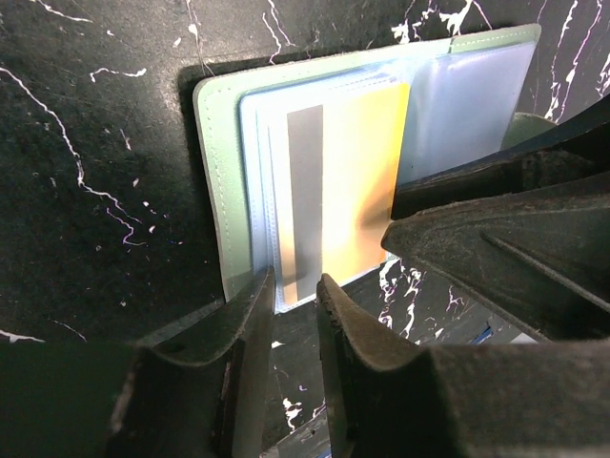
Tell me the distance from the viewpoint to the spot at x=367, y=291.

205 mm from the camera.

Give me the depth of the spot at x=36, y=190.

I'd estimate 95 mm.

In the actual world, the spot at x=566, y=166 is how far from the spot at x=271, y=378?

~164 mm

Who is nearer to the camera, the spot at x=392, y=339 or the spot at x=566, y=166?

Going with the spot at x=392, y=339.

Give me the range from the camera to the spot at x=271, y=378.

Somewhere near 197 mm.

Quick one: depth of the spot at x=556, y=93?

I'd estimate 208 mm.

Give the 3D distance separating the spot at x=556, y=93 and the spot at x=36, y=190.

Best guess: 251 mm.

